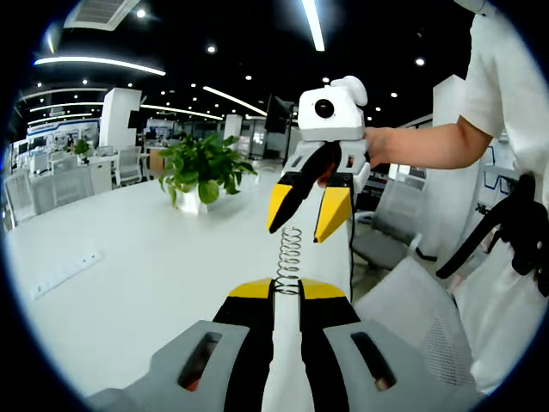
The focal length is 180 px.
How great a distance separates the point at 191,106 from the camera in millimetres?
5324

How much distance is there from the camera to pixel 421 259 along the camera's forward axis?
173.2 centimetres

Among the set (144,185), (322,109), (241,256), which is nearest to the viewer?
(322,109)

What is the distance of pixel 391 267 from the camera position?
3.242 feet

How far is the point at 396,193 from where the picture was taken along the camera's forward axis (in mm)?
1385

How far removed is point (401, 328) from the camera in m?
0.181

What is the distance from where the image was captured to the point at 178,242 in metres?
0.462

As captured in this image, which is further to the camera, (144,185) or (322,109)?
(144,185)

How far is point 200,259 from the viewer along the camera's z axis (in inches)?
16.32

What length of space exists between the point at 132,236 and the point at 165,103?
689.3 centimetres

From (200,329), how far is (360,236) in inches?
60.78

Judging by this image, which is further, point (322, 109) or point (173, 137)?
point (173, 137)

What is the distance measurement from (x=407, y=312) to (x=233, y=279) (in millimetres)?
347

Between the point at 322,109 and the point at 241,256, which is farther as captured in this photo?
the point at 241,256

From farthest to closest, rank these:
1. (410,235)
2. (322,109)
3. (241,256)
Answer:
(410,235) → (241,256) → (322,109)

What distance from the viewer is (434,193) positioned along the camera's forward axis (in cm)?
164.1

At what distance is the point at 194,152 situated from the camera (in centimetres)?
55.9

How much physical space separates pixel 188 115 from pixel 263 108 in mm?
2668

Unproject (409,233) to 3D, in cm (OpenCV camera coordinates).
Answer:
(116.0, 24.8, 124.7)

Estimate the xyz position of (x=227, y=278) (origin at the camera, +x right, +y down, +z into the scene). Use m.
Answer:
(-0.104, 0.160, 0.371)

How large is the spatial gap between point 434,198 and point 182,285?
2586 mm

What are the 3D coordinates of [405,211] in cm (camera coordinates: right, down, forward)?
(116.4, 5.4, 131.3)

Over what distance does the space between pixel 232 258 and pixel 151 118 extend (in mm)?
6798
